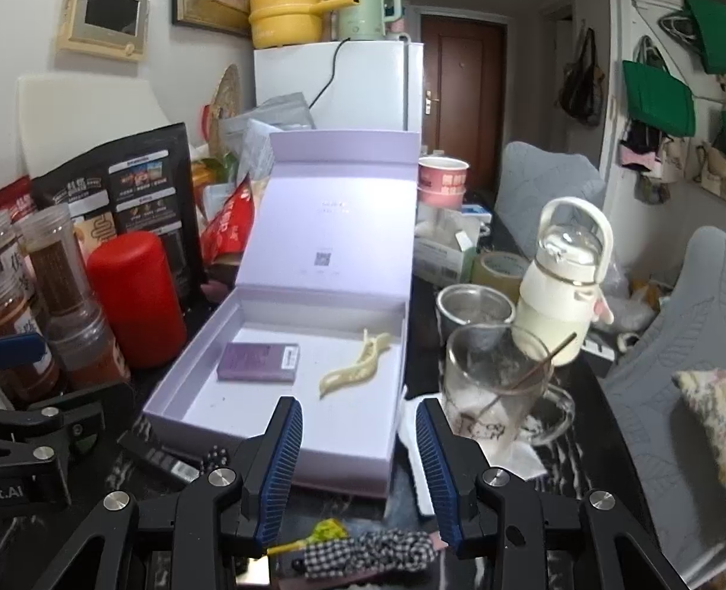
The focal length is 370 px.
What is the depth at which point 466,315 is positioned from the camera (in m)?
0.470

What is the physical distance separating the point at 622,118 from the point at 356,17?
4.736 ft

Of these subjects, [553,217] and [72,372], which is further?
[553,217]

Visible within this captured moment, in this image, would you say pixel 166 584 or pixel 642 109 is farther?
pixel 642 109

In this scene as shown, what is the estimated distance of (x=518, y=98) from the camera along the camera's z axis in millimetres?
3016

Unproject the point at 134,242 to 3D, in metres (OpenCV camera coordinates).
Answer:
(-0.264, -0.064, 0.361)

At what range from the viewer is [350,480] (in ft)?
0.870

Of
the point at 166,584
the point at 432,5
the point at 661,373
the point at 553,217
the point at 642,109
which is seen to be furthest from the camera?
the point at 432,5

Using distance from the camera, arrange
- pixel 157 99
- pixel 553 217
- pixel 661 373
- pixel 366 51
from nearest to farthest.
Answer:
pixel 553 217 → pixel 661 373 → pixel 157 99 → pixel 366 51

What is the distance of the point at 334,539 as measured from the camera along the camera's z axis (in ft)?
0.699

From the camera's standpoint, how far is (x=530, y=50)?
2.563 m

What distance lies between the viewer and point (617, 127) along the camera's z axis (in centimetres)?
140.3

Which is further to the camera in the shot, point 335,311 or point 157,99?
point 157,99

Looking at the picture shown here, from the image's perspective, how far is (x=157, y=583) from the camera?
0.183 meters

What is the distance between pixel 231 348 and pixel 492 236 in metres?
0.600

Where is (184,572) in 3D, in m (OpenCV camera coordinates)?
(-0.033, 0.051, 0.047)

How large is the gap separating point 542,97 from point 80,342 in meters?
3.390

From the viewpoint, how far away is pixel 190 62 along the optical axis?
2.342 feet

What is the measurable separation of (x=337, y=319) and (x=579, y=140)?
2264 millimetres

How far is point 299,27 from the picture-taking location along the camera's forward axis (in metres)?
0.846

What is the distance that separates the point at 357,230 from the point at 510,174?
1.945 ft

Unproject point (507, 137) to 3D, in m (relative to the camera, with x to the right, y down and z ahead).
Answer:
(1.510, -1.658, 3.370)

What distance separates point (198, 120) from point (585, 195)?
2.951 feet
